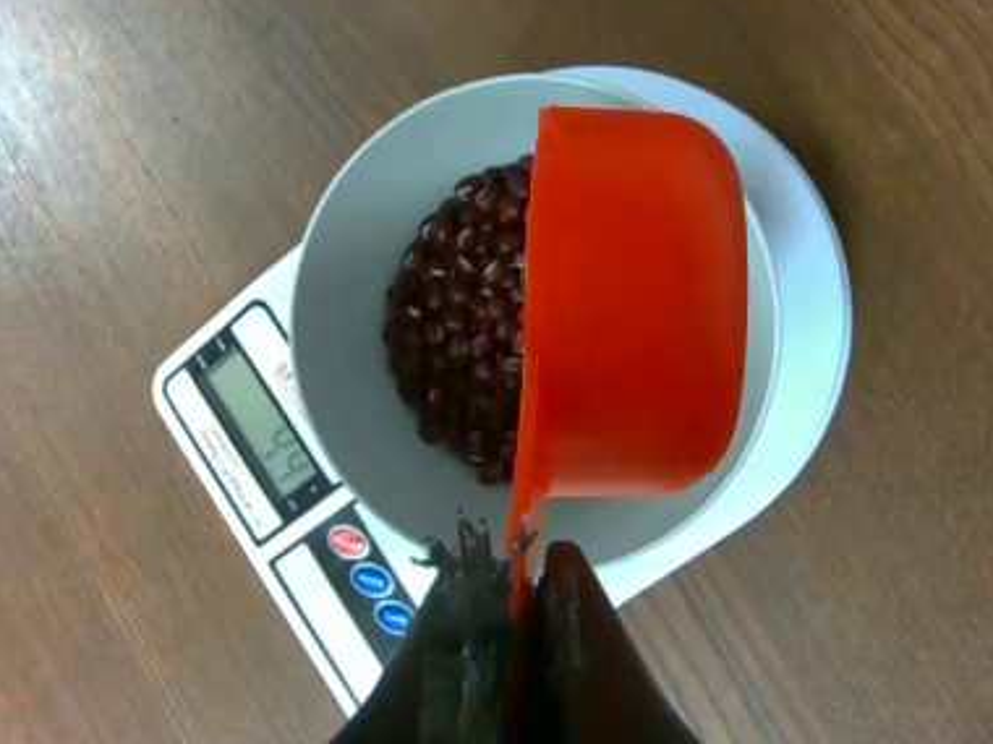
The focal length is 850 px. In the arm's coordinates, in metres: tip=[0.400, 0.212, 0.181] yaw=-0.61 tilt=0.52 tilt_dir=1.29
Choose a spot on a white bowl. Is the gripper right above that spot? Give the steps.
White bowl: pixel (356, 275)
Going straight down, the gripper lands at: (640, 411)
Error right in the picture ~ -0.074 m
Error up in the picture ~ 0.042 m
Picture right, in the arm's axes = (cos(yaw), sin(yaw)) = (cos(-0.61), sin(-0.61)) = (0.820, -0.573)
Picture up, in the arm's axes = (-sin(yaw), cos(yaw)) = (0.573, 0.820)
Move = error right * picture right + error up * picture up = -0.074 * (0.820, -0.573) + 0.042 * (0.573, 0.820) = (-0.037, 0.077) m
Goal = tip + move = (0.400, 0.212) + (-0.037, 0.077) = (0.363, 0.289) m
Distance to move = sqrt((-0.037)**2 + 0.077**2) = 0.085 m
Lined up (within 0.02 m)? 0.085 >= 0.02, so no
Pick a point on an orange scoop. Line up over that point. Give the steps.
Orange scoop: pixel (633, 301)
Going straight down, the gripper lands at: (640, 411)
Error right in the picture ~ 0.011 m
Error up in the picture ~ 0.032 m
Picture right, in the arm's axes = (cos(yaw), sin(yaw)) = (cos(-0.61), sin(-0.61)) = (0.820, -0.573)
Picture up, in the arm's axes = (-sin(yaw), cos(yaw)) = (0.573, 0.820)
Move = error right * picture right + error up * picture up = 0.011 * (0.820, -0.573) + 0.032 * (0.573, 0.820) = (0.027, 0.020) m
Goal = tip + move = (0.400, 0.212) + (0.027, 0.020) = (0.427, 0.232) m
Distance to move = sqrt(0.027**2 + 0.020**2) = 0.034 m
Lined up before the move (within 0.02 m)? 0.034 >= 0.02, so no
